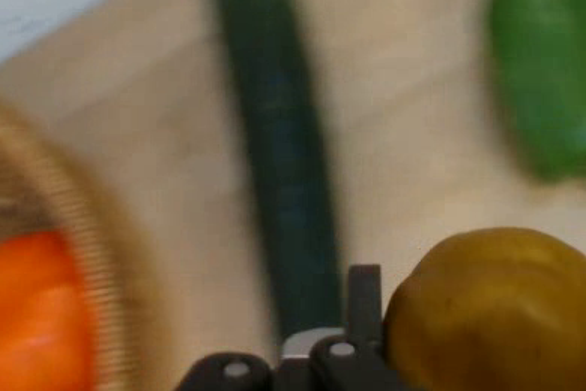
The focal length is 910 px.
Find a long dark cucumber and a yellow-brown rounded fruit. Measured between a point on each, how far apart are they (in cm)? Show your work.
Long dark cucumber: pixel (280, 154), depth ≈ 37.8 cm
Yellow-brown rounded fruit: pixel (511, 336), depth ≈ 15.2 cm
Offset in the image plane ≈ 5.8 cm
Depth offset = 37.8 − 15.2 = 22.6 cm
Distance = √(offset in the image plane² + depth offset²) = √(5.8² + 22.6²) = 23.3 cm
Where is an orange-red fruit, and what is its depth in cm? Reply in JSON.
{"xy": [12, 333], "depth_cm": 35.4}
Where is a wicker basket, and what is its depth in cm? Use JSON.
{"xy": [69, 199], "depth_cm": 34.7}
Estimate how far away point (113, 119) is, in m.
0.446
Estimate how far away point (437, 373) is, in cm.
15.5
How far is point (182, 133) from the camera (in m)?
0.429
